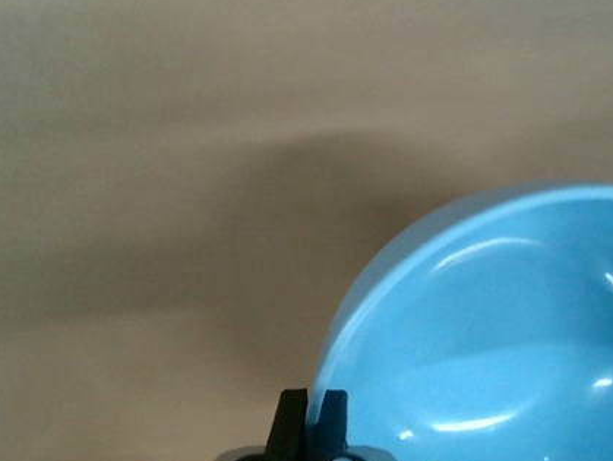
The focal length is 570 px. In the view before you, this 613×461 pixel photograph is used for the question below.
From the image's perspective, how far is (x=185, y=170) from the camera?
0.243 meters

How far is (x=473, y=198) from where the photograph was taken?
0.143 meters

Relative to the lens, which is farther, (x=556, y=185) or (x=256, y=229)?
(x=256, y=229)

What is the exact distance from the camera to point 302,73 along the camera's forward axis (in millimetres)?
229

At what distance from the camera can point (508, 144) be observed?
0.244 m

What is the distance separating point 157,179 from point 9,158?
0.059 meters

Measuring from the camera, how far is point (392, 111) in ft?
0.773

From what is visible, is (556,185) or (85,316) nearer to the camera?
(556,185)

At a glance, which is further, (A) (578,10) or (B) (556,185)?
(A) (578,10)

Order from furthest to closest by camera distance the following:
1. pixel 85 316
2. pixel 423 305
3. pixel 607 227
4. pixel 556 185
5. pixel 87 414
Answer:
pixel 87 414 → pixel 85 316 → pixel 423 305 → pixel 607 227 → pixel 556 185

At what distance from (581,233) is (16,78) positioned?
215 mm

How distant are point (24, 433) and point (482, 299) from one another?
0.242 meters

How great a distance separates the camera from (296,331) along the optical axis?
27.8 cm

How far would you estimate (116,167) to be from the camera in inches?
9.55

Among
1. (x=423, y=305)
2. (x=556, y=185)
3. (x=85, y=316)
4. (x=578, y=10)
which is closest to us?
(x=556, y=185)

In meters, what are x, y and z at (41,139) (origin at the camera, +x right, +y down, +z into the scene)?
(-0.107, -0.037, 0.237)

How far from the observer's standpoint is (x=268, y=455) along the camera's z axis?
4.92 inches

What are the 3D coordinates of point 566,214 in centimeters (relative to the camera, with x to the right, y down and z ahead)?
(8.1, -0.5, 16.9)

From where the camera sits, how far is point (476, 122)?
0.785ft

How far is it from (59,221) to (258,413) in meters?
0.136

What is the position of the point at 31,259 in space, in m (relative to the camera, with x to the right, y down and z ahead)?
(-0.121, 0.013, 0.259)

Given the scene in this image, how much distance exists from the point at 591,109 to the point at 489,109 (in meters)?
0.048

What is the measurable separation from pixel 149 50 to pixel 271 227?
0.088m
